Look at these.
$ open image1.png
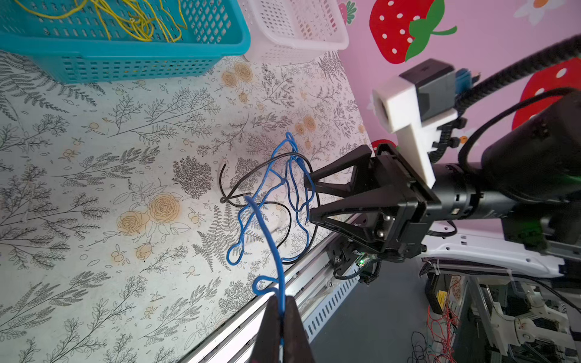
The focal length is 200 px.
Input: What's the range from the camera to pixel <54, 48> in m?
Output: 0.170 metres.
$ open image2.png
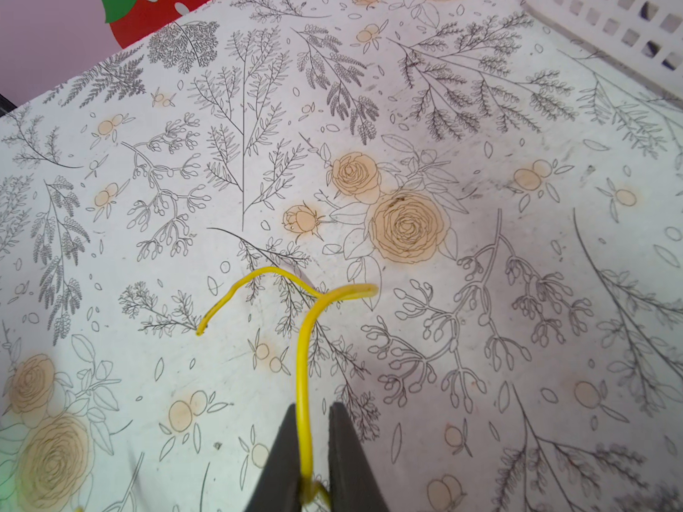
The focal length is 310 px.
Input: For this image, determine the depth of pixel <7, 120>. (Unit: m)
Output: 0.215 metres.
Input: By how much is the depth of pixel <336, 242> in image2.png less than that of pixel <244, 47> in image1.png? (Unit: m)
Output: 0.124 metres.
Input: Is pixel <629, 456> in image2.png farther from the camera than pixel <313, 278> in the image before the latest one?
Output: No.
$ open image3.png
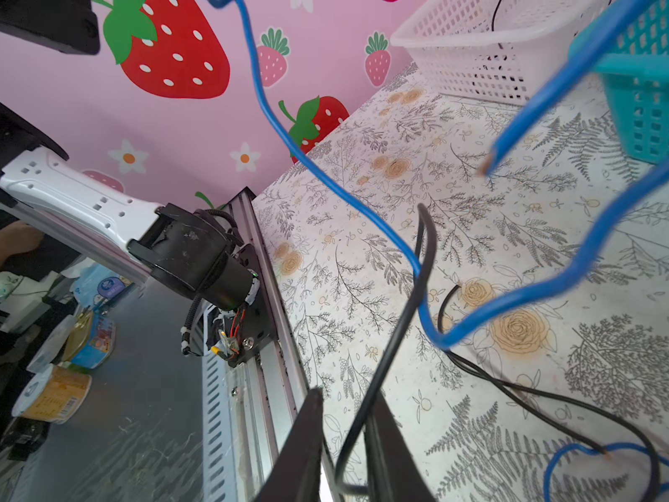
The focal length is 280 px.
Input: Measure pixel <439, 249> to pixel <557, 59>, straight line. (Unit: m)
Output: 0.204 metres.
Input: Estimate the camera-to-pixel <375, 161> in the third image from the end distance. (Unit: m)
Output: 0.218 metres.
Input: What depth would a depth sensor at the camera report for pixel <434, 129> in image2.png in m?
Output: 0.179 metres.
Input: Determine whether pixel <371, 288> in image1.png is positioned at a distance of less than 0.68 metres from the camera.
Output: Yes.
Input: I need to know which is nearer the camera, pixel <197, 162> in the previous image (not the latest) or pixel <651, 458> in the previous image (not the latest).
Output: Pixel <651, 458> in the previous image (not the latest).
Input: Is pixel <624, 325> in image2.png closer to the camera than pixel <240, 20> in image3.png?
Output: Yes.
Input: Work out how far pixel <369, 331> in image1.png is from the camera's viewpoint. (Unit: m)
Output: 0.475 metres.
